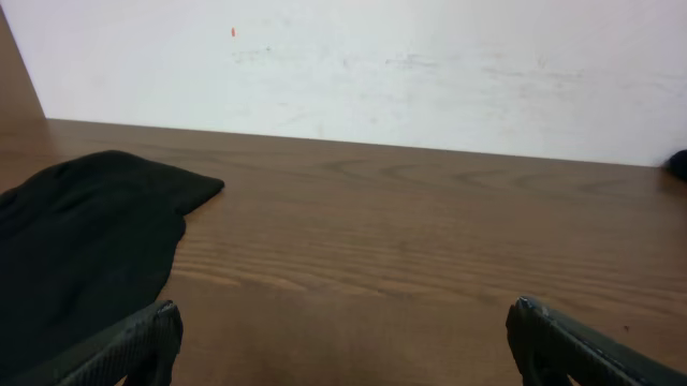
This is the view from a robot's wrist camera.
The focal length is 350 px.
approach-axis distance from fingertips to the black fabric near (91, 218):
254 mm
the black fabric near (91, 218) left-right offset from the fingertips:
left 277 mm
